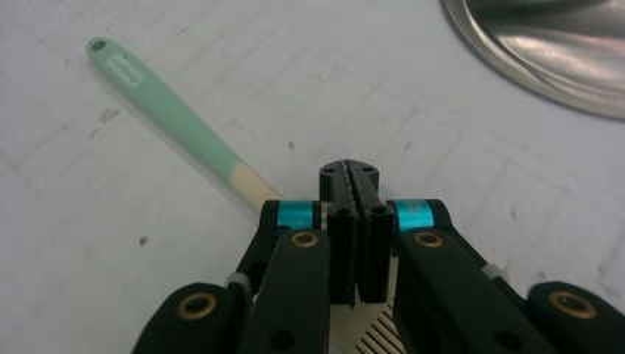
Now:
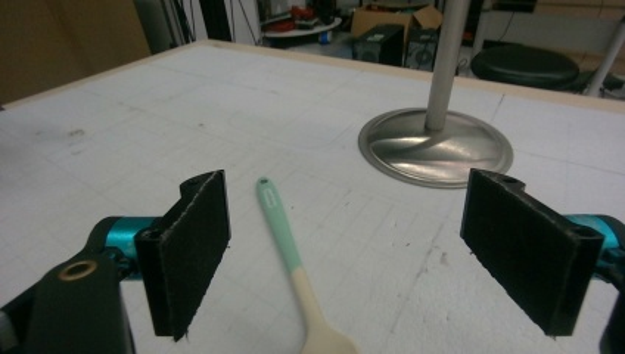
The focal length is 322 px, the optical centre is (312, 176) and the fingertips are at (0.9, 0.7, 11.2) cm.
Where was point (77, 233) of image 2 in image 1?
out of view
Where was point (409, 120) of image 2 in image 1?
out of view
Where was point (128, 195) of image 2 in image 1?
out of view
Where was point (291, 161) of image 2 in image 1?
[296, 25]
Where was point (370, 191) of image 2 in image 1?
[460, 115]
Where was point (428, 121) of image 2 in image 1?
out of view
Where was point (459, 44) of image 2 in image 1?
out of view
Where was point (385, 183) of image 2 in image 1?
[494, 98]
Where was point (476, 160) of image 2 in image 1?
out of view
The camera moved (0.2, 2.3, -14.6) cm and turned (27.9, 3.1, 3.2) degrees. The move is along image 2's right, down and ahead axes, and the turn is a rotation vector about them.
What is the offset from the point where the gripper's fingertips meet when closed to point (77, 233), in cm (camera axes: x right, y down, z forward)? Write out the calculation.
Match in image 1: out of view, so can't triangulate
Estimated depth ≈ 25.3 cm
Right of the camera ≈ -18.7 cm
Down from the camera ≈ 4.6 cm
From the fingertips = (right, down, depth) - fingertips = (-18.7, 4.6, 25.3) - (0.9, 0.7, 11.2) = (-19.6, 3.9, 14.1) cm
Would closing now pinch that exact spot? no
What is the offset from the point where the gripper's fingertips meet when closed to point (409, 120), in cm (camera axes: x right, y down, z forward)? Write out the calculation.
Match in image 1: out of view, so can't triangulate
Estimated depth ≈ 35.1 cm
Right of the camera = (x - centre x) * depth / focal length = (409 - 312) * 35.1 / 322 = 10.6 cm
Down from the camera = (y - centre y) * depth / focal length = (120 - 176) * 35.1 / 322 = -6.1 cm
From the fingertips = (right, down, depth) - fingertips = (10.6, -6.1, 35.1) - (0.9, 0.7, 11.2) = (9.7, -6.8, 23.9) cm
Would closing now pinch that exact spot? no
